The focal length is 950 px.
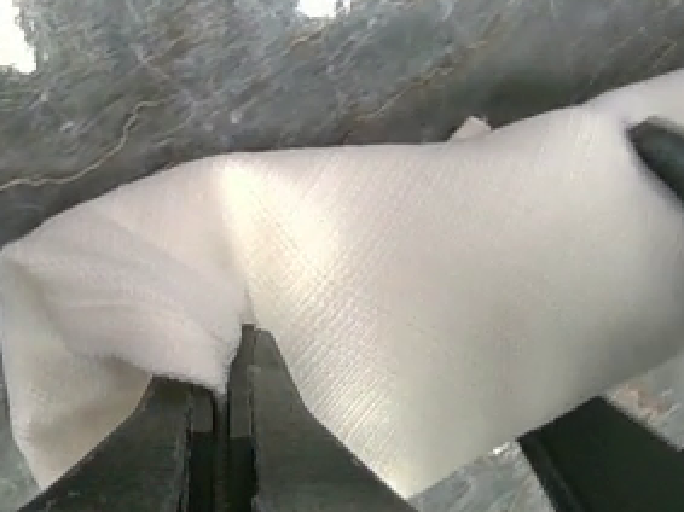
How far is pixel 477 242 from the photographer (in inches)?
6.55

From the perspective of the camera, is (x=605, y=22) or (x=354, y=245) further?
(x=605, y=22)

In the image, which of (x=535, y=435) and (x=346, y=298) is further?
(x=535, y=435)

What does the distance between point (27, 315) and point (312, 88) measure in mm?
62

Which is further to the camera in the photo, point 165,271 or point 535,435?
point 535,435

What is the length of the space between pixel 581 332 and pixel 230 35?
0.273 ft

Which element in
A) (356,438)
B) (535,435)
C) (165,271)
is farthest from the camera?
(535,435)

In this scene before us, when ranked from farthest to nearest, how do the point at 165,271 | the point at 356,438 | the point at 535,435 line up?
the point at 535,435
the point at 356,438
the point at 165,271

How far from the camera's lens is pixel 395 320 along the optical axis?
159 mm

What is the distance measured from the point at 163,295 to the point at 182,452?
44 mm

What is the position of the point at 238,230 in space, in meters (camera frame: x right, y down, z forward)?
(-0.016, -0.004, 0.147)

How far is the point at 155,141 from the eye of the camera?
5.82 inches

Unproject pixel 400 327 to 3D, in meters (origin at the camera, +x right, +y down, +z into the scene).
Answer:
(0.009, 0.012, 0.160)

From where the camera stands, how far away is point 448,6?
175 mm

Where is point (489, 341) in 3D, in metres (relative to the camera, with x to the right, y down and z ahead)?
(0.025, 0.015, 0.169)

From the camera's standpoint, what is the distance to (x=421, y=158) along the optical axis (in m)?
0.170

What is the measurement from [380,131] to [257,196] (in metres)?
0.037

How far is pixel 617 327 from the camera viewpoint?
0.182 metres

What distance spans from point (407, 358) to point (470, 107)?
0.184ft

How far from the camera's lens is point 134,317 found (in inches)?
5.13

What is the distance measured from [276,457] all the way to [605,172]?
0.362 ft

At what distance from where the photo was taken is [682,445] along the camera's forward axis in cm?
31.5

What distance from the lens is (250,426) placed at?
0.331 ft
